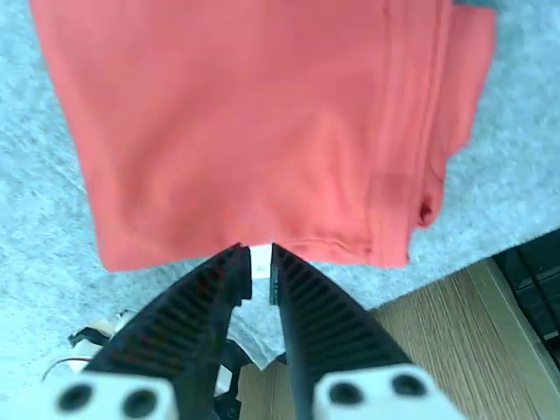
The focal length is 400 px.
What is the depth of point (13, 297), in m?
0.27
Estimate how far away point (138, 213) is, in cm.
19.4
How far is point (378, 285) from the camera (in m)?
0.22
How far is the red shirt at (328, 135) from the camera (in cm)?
17.6
